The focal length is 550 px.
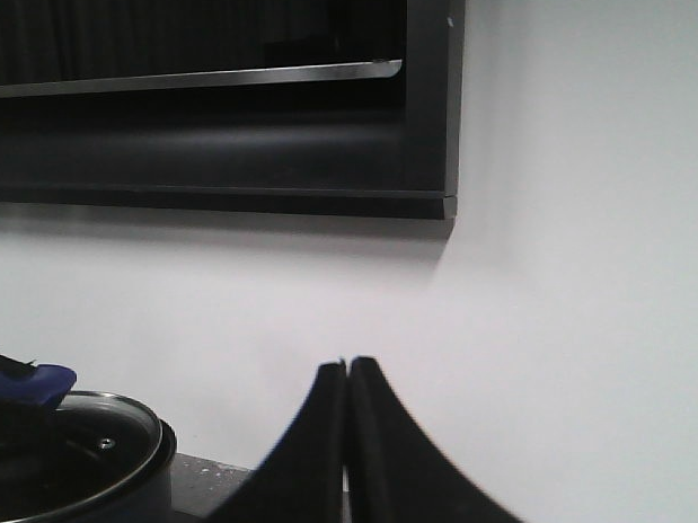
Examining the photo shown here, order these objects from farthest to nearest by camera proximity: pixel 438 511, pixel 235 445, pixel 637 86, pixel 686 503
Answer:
pixel 235 445 → pixel 686 503 → pixel 637 86 → pixel 438 511

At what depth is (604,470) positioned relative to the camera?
499 mm

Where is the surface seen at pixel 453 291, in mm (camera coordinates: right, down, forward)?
(100, 29, 528)

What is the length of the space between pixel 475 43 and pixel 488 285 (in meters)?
0.218

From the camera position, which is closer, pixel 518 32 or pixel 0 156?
pixel 518 32

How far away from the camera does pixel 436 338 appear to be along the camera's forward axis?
21.28 inches

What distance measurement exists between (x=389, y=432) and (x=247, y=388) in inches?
22.55

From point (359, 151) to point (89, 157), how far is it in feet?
1.052

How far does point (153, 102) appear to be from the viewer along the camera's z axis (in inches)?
22.78

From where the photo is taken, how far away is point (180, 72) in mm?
562

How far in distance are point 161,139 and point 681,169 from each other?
0.486 meters

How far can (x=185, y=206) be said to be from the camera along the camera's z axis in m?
0.558

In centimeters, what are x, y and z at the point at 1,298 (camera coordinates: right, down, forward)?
(-47.0, 4.9, 75.7)

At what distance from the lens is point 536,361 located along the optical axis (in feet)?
1.668

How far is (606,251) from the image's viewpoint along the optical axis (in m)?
0.475

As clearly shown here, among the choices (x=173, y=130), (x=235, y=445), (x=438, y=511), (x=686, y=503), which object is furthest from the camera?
(x=235, y=445)

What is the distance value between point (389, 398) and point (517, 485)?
19.66 inches

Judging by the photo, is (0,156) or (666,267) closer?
(666,267)

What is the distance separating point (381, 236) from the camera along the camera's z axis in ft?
1.798

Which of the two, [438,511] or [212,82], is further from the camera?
[212,82]

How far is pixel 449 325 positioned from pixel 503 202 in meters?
0.128

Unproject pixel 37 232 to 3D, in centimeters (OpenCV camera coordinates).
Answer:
(-40.2, -3.7, 72.0)

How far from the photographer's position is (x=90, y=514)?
324 millimetres
